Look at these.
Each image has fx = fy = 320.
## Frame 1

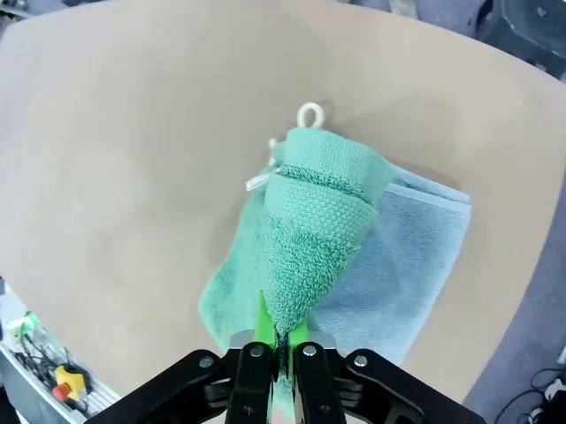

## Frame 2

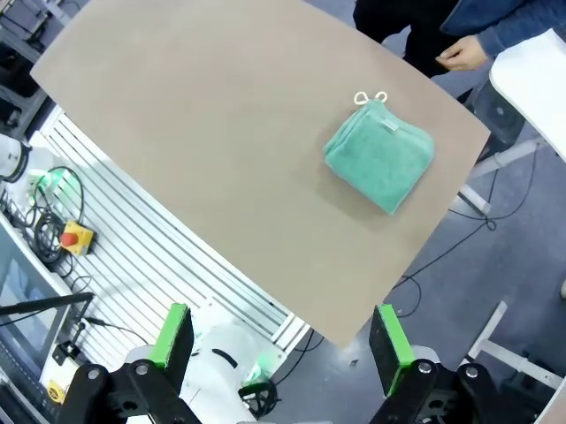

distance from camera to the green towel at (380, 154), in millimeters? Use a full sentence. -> Measured from the camera, the green towel at (380, 154) is 576 mm away.
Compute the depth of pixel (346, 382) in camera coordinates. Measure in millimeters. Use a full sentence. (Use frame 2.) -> The estimated depth of pixel (346, 382) from the camera is 1445 mm.
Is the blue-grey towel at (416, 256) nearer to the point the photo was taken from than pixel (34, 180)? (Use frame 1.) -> Yep.
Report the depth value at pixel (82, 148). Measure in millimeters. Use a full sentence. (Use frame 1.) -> Seen from the camera, pixel (82, 148) lies at a depth of 396 mm.
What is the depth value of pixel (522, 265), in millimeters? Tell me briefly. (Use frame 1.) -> The photo places pixel (522, 265) at a depth of 246 mm.
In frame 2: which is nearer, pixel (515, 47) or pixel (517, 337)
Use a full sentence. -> Of pixel (515, 47) and pixel (517, 337), nearest the camera position is pixel (515, 47).
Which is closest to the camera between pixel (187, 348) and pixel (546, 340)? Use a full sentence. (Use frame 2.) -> Of pixel (187, 348) and pixel (546, 340), the one in front from the camera's view is pixel (187, 348).
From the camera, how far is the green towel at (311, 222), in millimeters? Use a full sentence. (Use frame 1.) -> From the lens, the green towel at (311, 222) is about 123 mm away.
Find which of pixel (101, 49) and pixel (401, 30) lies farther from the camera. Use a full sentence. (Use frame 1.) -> Checking pixel (101, 49) against pixel (401, 30), the farther from the camera turns out to be pixel (101, 49).
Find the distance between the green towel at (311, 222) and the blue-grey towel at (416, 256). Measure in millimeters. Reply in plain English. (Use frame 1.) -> Straight-line distance, the green towel at (311, 222) to the blue-grey towel at (416, 256): 165 mm.
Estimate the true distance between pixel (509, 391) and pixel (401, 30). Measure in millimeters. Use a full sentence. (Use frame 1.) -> The real-world distance between pixel (509, 391) and pixel (401, 30) is approximately 1479 mm.
